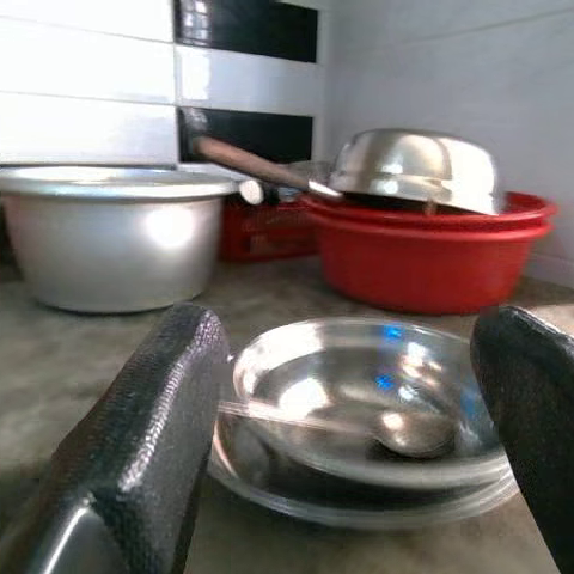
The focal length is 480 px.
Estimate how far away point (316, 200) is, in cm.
50.1
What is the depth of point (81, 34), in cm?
69.1
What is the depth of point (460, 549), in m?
0.205
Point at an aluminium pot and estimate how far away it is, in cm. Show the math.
Location: (109, 239)
Opposite edges: (11, 239), (218, 239)
Size in pixels = 218 - 11 = 207 px
Actual size ~ 18.6 cm
Depth = focal length * actual size / size in pixels = 480 * 18.6 / 207 = 43.1 cm
